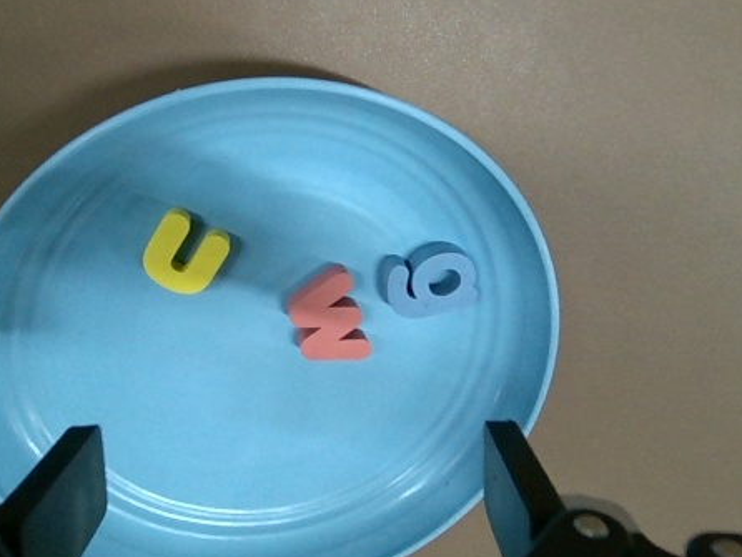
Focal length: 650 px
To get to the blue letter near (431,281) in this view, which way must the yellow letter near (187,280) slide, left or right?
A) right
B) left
A)
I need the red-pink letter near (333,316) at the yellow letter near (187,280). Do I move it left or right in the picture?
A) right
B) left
B)
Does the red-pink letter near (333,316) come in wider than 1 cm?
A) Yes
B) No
A)
